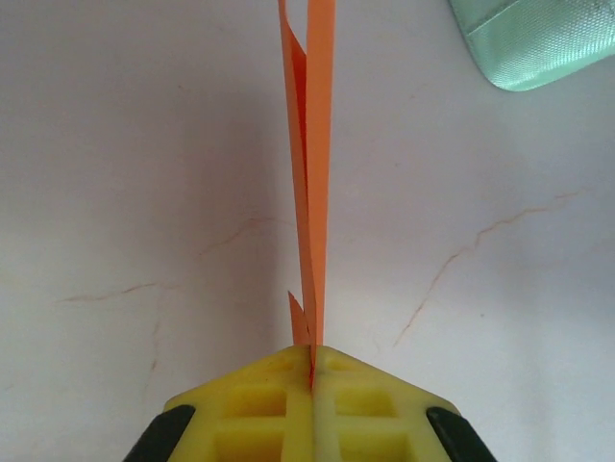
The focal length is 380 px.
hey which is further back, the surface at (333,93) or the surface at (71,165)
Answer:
The surface at (333,93).
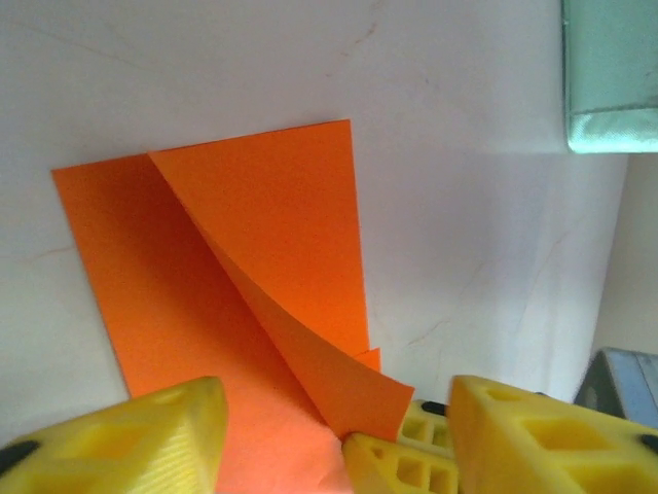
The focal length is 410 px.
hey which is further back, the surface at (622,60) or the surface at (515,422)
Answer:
The surface at (622,60).
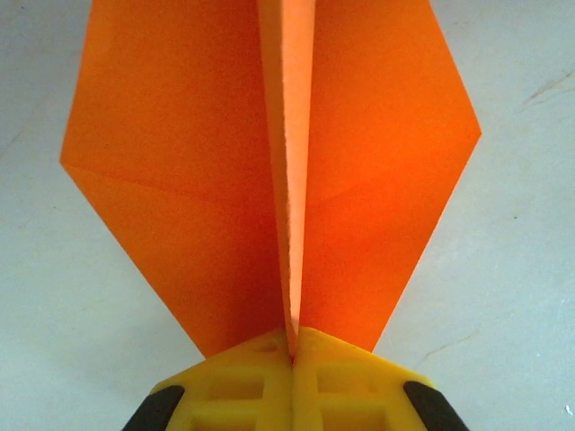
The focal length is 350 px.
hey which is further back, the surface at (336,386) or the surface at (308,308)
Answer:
The surface at (308,308).
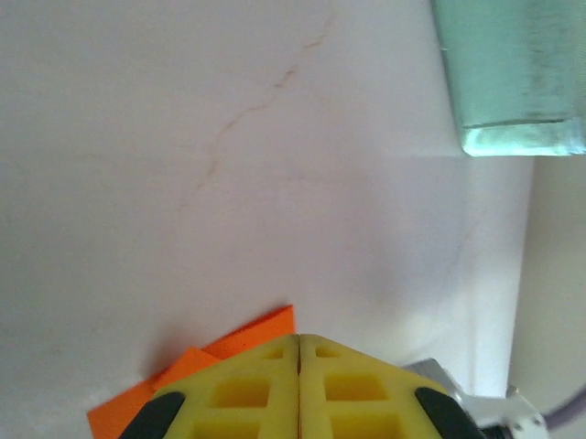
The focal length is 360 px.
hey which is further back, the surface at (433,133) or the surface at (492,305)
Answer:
The surface at (492,305).
